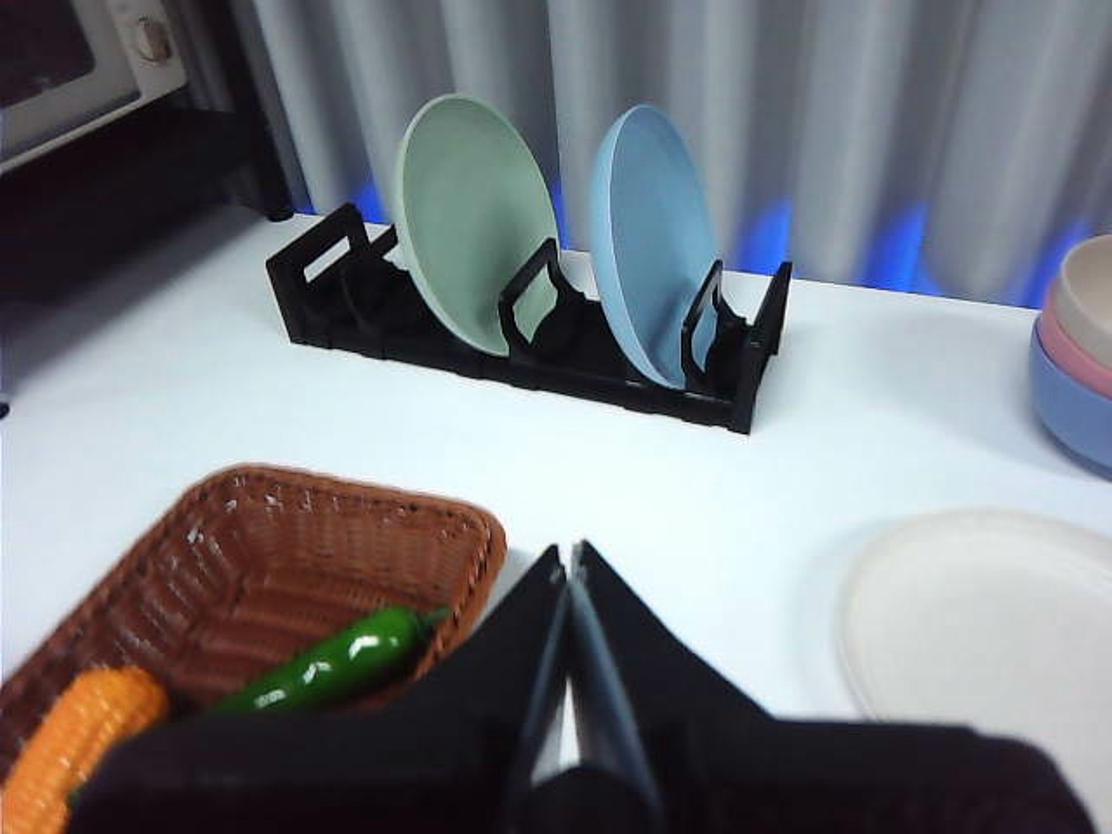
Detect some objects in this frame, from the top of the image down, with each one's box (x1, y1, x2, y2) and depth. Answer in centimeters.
white microwave oven: [0, 0, 188, 175], 69.4 cm
green plate: [394, 94, 558, 356], 62.5 cm
blue plate: [591, 104, 718, 387], 58.9 cm
black shelf stand: [266, 203, 791, 434], 69.3 cm
pink bowl: [1036, 294, 1112, 398], 46.0 cm
blue bowl: [1029, 328, 1112, 471], 48.4 cm
brown woven basket: [0, 466, 506, 778], 46.7 cm
white plate: [839, 511, 1112, 832], 42.8 cm
green chili pepper: [212, 606, 447, 712], 38.5 cm
orange corn cob: [0, 667, 169, 834], 34.9 cm

